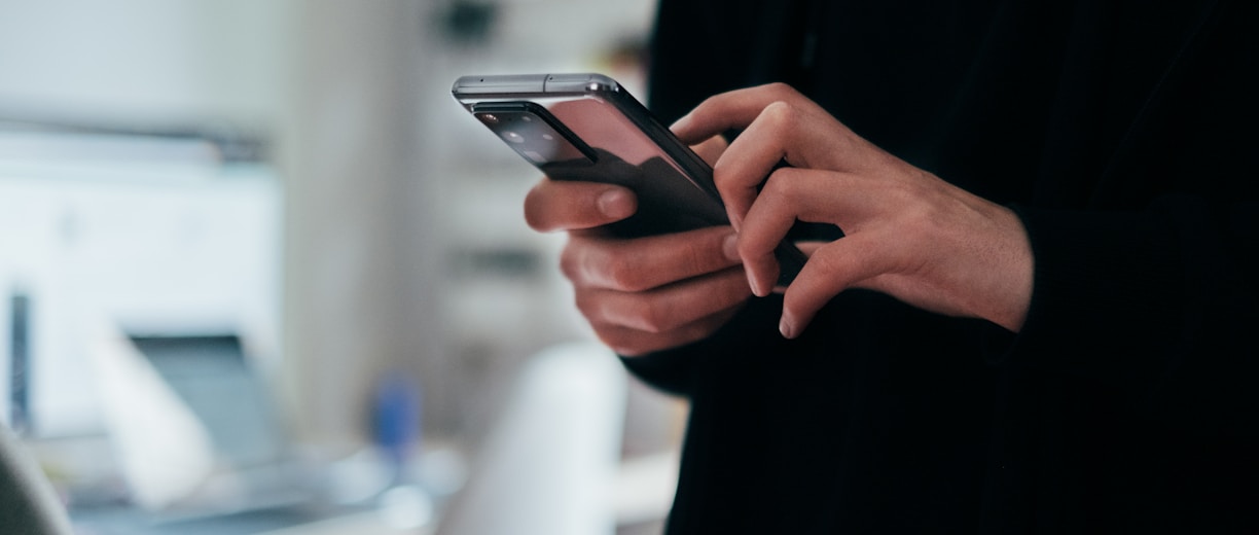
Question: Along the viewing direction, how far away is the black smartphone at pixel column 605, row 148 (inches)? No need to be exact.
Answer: around 20in

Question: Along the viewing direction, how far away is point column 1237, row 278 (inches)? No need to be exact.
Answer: around 18in

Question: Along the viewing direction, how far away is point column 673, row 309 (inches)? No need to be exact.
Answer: around 22in

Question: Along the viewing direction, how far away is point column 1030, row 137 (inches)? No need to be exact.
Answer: around 22in

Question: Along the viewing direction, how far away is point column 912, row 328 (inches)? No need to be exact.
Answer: around 23in

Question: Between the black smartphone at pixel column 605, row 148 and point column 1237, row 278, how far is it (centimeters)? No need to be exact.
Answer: around 24cm

